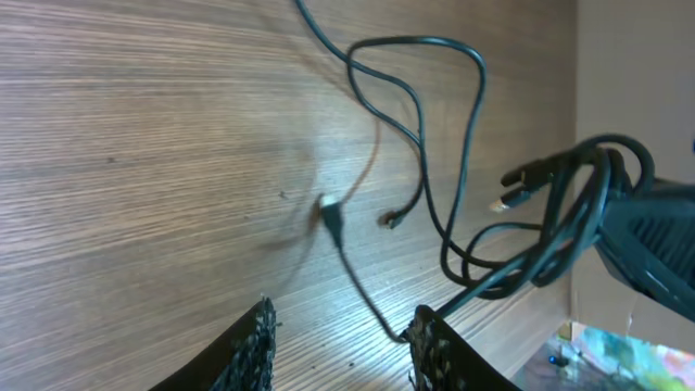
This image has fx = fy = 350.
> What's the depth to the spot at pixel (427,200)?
approximately 44.9 cm
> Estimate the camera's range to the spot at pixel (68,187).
approximately 22.1 cm
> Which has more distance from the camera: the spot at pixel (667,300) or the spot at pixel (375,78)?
the spot at pixel (375,78)
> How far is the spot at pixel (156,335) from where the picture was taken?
approximately 26.0 cm
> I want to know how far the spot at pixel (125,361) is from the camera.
approximately 24.7 cm
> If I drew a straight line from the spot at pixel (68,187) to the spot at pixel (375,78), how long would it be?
approximately 28.6 cm
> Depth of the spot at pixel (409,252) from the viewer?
approximately 43.4 cm
